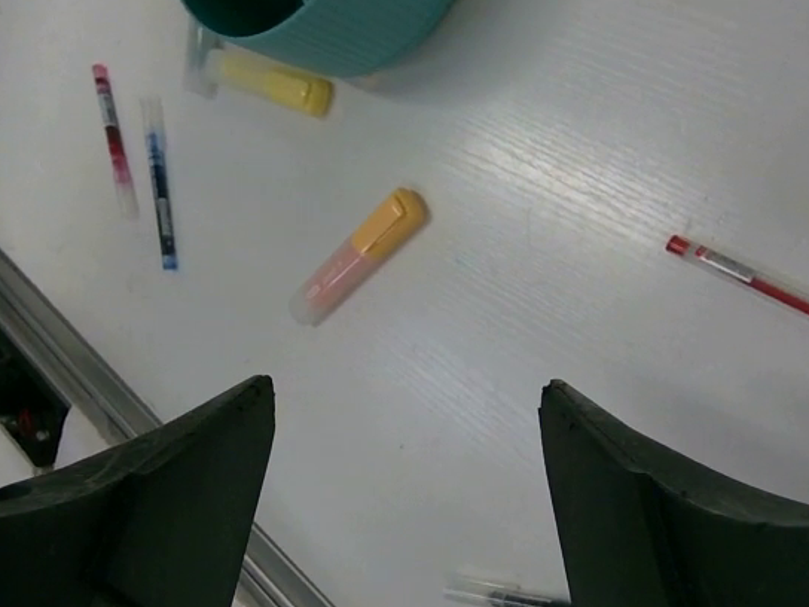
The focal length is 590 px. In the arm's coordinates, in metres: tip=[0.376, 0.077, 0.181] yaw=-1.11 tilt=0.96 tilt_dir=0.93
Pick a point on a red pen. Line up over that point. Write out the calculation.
Red pen: pixel (723, 267)
Where the gripper would land: (598, 340)
Gap right in the picture ~ 0.055 m
Gap up in the picture ~ 0.035 m
Picture right, in the arm's axes = (cos(yaw), sin(yaw)) = (cos(-1.11), sin(-1.11)) = (0.445, -0.896)
Picture up, in the arm's axes = (-sin(yaw), cos(yaw)) = (0.896, 0.445)
Move = gap right * picture right + gap up * picture up = 0.055 * (0.445, -0.896) + 0.035 * (0.896, 0.445) = (0.056, -0.034) m
Goal = tip + move = (0.376, 0.077) + (0.056, -0.034) = (0.432, 0.043) m
Length of the move = sqrt(0.056**2 + (-0.034)**2) = 0.066 m
Lined up to begin with (within 0.02 m)? 0.066 >= 0.02, so no
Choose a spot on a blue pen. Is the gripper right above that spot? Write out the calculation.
Blue pen: pixel (152, 112)
Where the gripper would land: (598, 340)
Gap right in the picture ~ -0.372 m
Gap up in the picture ~ 0.169 m
Picture right, in the arm's axes = (cos(yaw), sin(yaw)) = (cos(-1.11), sin(-1.11)) = (0.445, -0.896)
Picture up, in the arm's axes = (-sin(yaw), cos(yaw)) = (0.896, 0.445)
Move = gap right * picture right + gap up * picture up = -0.372 * (0.445, -0.896) + 0.169 * (0.896, 0.445) = (-0.014, 0.409) m
Goal = tip + move = (0.376, 0.077) + (-0.014, 0.409) = (0.362, 0.486) m
Length of the move = sqrt((-0.014)**2 + 0.409**2) = 0.409 m
Lined up (within 0.02 m)? 0.409 >= 0.02, so no
